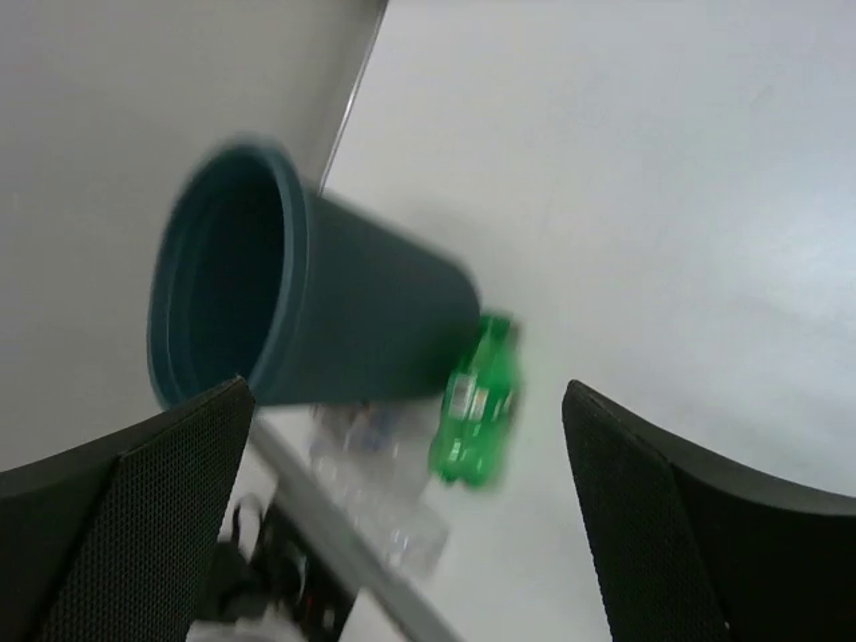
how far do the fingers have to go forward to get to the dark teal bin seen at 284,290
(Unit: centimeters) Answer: 13.9 centimeters in the pointing direction.
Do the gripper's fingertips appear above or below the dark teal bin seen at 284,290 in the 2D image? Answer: In the 2D image, the gripper's fingertips are below the dark teal bin seen at 284,290.
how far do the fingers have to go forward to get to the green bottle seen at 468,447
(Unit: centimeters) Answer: 13.3 centimeters in the pointing direction.
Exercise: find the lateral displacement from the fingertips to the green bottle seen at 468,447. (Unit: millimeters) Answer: My estimate is 42 millimeters right.
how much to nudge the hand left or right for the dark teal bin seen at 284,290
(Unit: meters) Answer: 0.083 meters left.
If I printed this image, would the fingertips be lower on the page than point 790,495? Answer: No.
